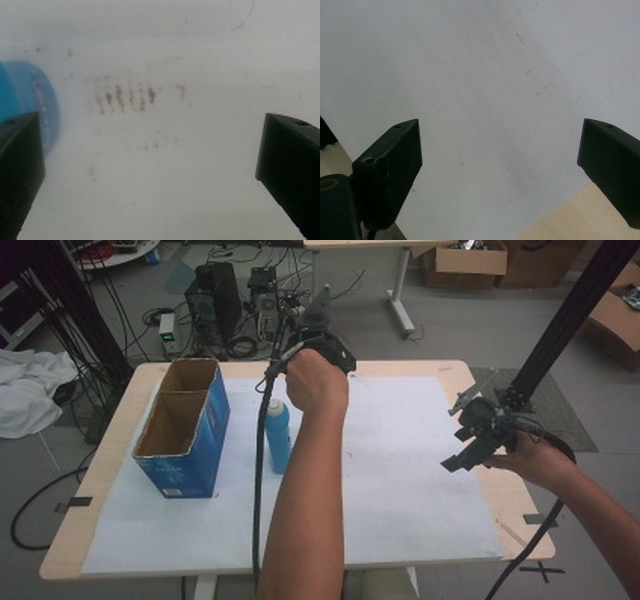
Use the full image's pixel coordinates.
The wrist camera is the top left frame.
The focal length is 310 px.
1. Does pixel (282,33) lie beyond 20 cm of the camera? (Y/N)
Y
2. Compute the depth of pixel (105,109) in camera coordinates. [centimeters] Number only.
31.8
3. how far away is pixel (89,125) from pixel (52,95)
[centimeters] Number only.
4.9
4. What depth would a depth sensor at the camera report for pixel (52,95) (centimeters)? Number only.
30.4
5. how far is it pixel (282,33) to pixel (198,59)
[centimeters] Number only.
9.8
